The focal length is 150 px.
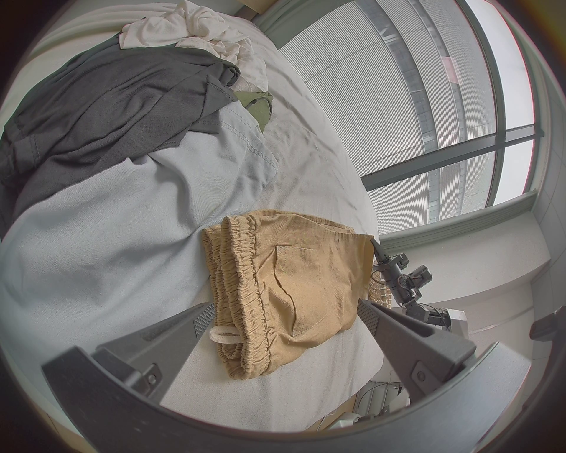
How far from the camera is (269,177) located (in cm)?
23.0

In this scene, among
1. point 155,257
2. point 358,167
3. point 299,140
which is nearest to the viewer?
point 155,257

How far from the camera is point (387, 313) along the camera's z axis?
2.62 inches

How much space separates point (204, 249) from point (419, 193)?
184.7 cm

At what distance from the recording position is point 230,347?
11.6 cm

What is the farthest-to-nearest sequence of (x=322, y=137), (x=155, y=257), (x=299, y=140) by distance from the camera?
(x=322, y=137), (x=299, y=140), (x=155, y=257)

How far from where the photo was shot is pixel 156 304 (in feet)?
0.26

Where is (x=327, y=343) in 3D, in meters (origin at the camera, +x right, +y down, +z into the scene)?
(0.096, 0.254, 0.277)

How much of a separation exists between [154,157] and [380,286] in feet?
2.37

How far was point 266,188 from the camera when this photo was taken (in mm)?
238

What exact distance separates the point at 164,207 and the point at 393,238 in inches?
83.55

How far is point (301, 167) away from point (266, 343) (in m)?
0.35

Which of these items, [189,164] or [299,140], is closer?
[189,164]

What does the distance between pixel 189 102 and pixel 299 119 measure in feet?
1.31

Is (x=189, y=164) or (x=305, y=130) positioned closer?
(x=189, y=164)

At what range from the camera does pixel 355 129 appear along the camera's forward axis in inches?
40.80

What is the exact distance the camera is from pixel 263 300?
135mm

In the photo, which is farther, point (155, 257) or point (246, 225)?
point (246, 225)

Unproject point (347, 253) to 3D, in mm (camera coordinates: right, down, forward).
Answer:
(158, 66, 358)

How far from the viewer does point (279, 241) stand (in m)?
0.19

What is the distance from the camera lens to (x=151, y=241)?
8.7 centimetres

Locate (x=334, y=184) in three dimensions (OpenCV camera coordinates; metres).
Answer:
(0.179, -0.149, 0.508)

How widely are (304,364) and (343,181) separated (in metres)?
0.66
